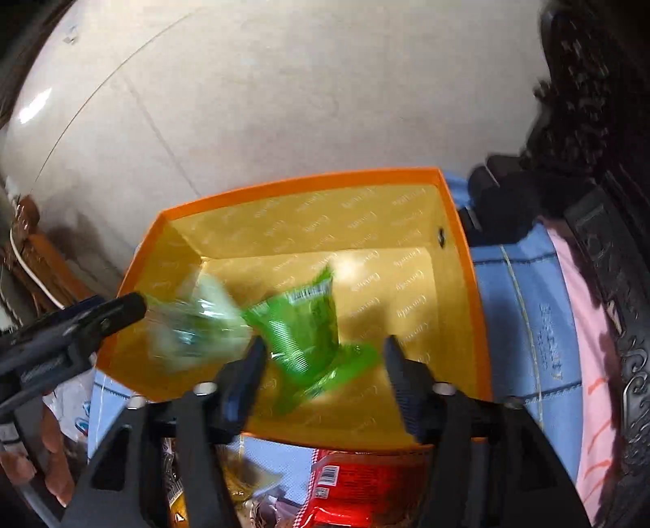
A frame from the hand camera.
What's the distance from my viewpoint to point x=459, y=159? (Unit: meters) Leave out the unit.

0.269

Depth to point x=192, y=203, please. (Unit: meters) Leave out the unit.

0.257

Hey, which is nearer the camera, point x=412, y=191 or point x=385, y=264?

point x=412, y=191

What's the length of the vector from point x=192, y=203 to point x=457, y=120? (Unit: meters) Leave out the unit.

0.329

